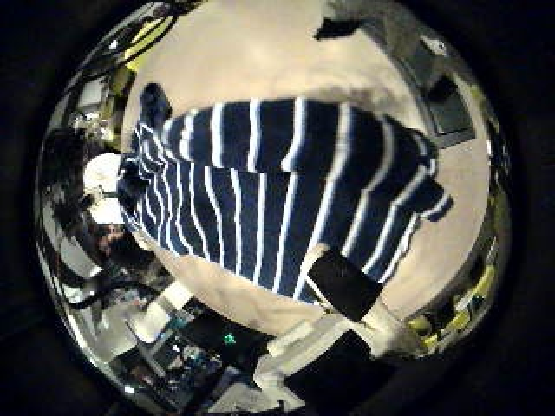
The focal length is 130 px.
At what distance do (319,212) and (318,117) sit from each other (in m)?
0.066

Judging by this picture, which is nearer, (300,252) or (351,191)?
(351,191)

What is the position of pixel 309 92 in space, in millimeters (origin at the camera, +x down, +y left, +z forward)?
(-95, -32, 87)

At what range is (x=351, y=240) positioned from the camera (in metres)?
0.091

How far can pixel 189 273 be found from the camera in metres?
0.272

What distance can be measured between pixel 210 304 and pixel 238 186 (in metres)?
0.392

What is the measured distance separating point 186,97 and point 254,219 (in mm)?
187

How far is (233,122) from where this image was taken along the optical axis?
0.082 metres

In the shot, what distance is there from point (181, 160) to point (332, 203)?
13.6 centimetres

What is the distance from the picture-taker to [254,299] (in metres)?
0.208

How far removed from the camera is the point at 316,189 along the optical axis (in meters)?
0.093

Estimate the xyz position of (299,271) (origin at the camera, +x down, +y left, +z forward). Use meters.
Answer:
(0.068, -0.027, 0.123)

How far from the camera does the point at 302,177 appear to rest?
9.4cm

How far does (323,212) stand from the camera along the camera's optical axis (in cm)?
9.5

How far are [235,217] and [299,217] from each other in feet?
0.230

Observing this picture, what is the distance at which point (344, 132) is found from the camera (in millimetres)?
66

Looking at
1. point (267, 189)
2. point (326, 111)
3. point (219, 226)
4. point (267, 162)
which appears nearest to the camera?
point (326, 111)

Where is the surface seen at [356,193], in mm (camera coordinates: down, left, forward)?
(-8, -59, 83)

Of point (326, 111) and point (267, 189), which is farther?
point (267, 189)

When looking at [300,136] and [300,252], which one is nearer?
[300,136]

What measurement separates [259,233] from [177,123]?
0.419 feet

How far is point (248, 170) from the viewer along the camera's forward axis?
3.72 inches

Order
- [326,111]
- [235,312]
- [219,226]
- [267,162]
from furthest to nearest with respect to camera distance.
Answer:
[235,312] > [219,226] > [267,162] > [326,111]
